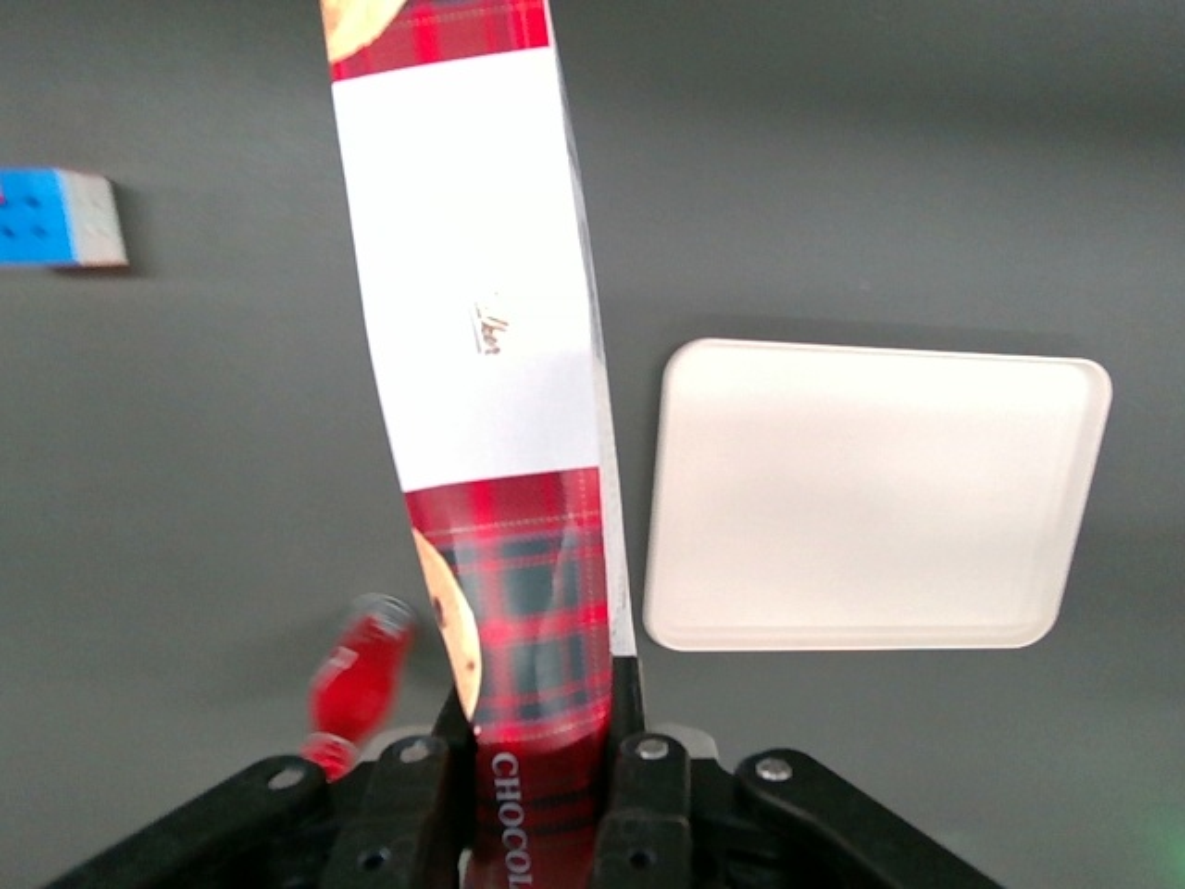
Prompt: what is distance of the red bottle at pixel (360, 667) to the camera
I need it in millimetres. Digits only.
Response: 489

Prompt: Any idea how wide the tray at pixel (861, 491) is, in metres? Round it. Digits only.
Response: 0.27

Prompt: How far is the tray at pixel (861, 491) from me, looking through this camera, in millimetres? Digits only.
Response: 608

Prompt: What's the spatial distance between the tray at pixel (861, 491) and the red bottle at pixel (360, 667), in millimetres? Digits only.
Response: 420

